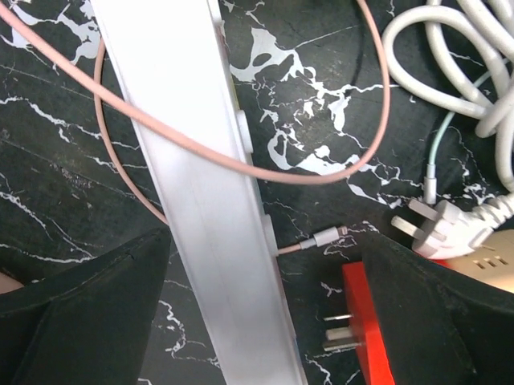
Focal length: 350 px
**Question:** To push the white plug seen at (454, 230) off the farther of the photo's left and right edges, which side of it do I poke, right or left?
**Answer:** right

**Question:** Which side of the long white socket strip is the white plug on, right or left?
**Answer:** right

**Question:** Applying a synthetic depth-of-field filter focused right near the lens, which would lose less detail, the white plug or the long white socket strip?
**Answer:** the long white socket strip

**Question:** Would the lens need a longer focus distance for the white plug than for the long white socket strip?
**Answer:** yes

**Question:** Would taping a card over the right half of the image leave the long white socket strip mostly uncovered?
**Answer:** yes

